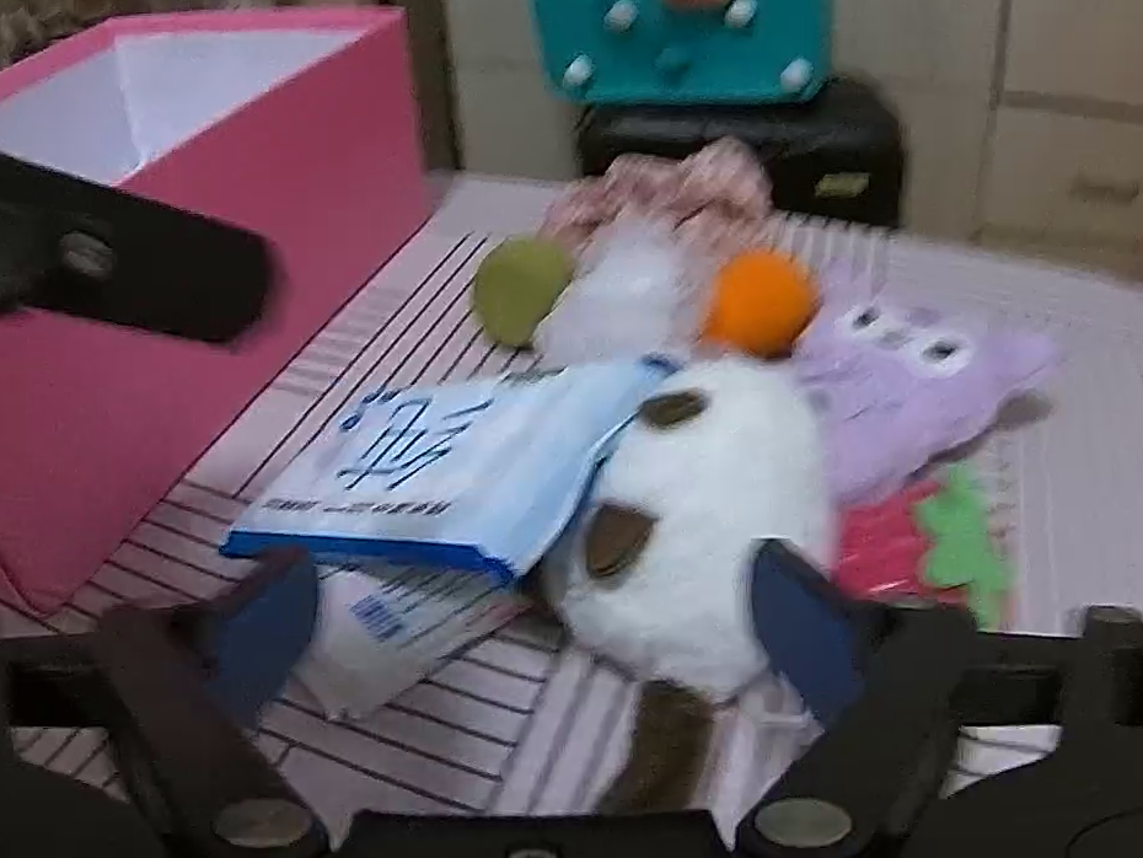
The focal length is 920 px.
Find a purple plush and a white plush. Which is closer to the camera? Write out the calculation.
Purple plush: at (902, 380), depth ≈ 27.8 cm
White plush: at (731, 480), depth ≈ 20.4 cm
Compare the depths: 20.4 < 27.8
Closer to the camera: white plush
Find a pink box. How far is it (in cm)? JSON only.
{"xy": [15, 446], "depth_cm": 23.5}
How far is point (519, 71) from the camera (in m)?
1.133
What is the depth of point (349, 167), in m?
0.381
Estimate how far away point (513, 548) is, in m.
0.198
